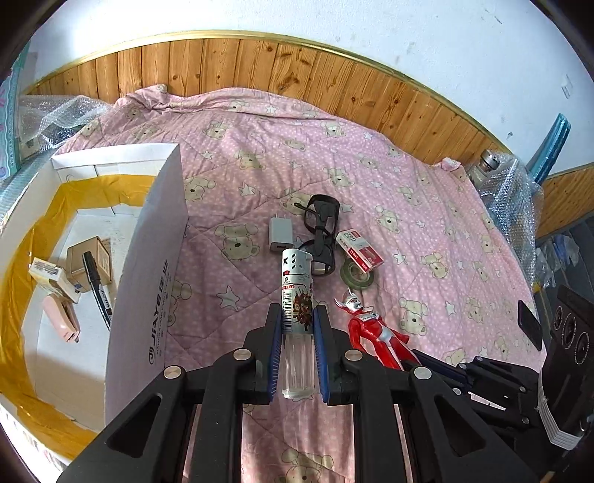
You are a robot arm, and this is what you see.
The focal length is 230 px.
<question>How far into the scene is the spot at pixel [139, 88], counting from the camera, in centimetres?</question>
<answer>About 39.6 cm</answer>
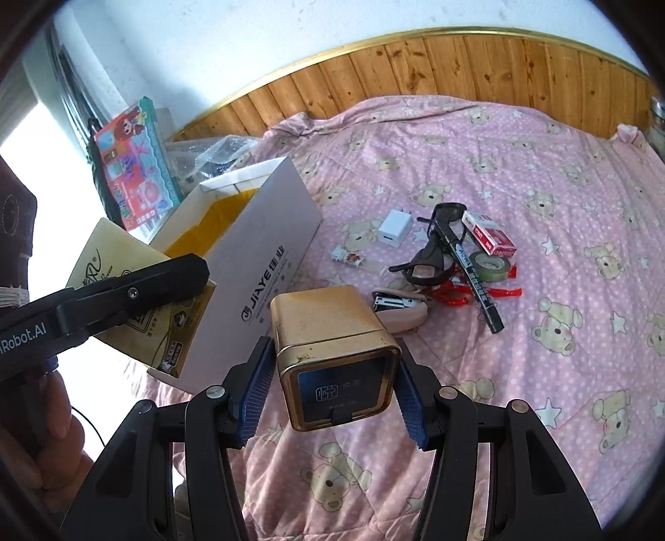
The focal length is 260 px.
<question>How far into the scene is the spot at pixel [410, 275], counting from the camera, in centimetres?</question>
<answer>About 24.5 cm</answer>
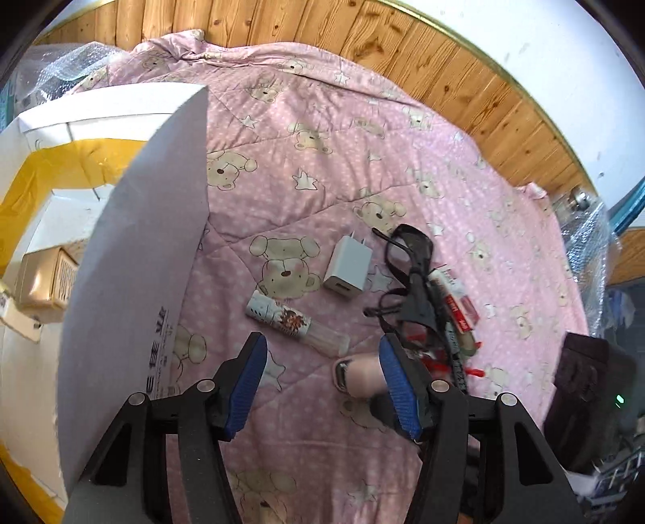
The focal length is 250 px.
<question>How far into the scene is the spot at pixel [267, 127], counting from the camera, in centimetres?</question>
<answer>About 27.4 cm</answer>
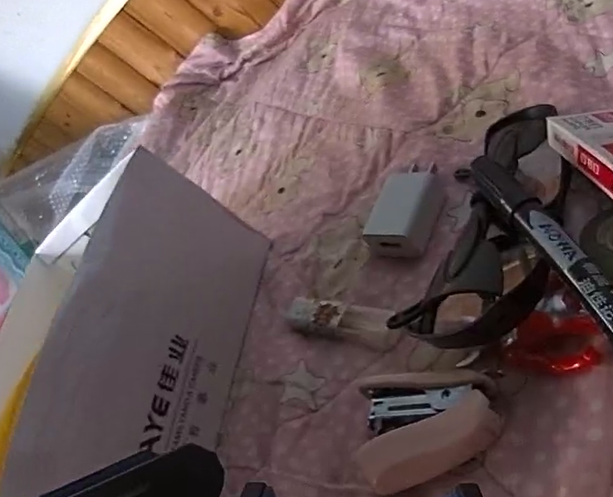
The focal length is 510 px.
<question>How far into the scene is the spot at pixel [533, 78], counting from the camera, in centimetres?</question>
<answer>About 27.6 cm</answer>
